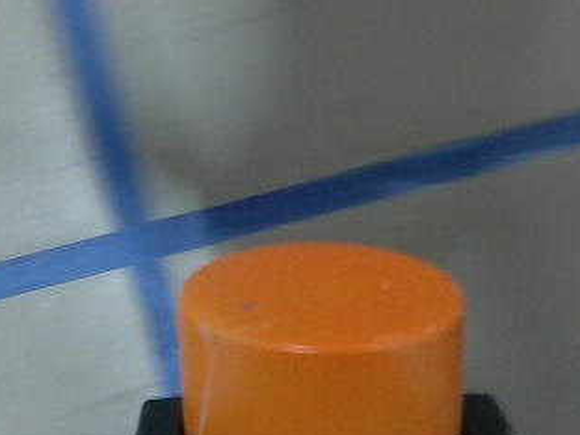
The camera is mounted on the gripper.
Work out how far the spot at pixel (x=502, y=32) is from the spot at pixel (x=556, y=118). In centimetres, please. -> About 2.8 cm, straight-line.
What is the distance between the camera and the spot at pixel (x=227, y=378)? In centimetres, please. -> 13.5 cm or so.
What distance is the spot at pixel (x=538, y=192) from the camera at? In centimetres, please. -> Estimated at 23.8 cm.
